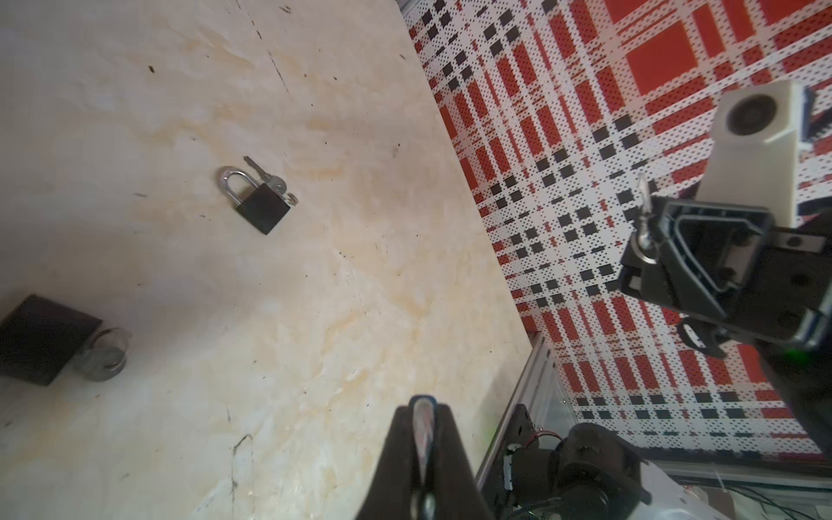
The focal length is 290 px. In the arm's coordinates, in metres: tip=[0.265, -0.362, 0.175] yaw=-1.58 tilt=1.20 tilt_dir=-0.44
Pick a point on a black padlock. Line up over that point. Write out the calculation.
Black padlock: at (264, 206)
Spot straight below the gripper: (232, 439)
Offset right in the picture ≈ -0.028 m, ignoring height (the point only appears right of the landing spot because of the viewpoint)
Offset up in the picture ≈ 0.153 m
Picture right, in the arm's axes = (cos(yaw), sin(yaw)) = (cos(-1.58), sin(-1.58)) = (-0.009, -1.000)
Picture up, in the arm's axes = (-sin(yaw), cos(yaw)) = (1.000, -0.009)
Move = offset right · picture right + offset up · picture up = -0.028 · (-0.009, -1.000) + 0.153 · (1.000, -0.009) = (0.153, 0.027) m
New position = tip + move = (0.265, -0.362) + (0.153, 0.027) = (0.418, -0.335) m
Distance to move = √(0.153² + 0.027²) = 0.155 m
Already lined up (within 0.02 m)? 0.155 ≥ 0.02, so no
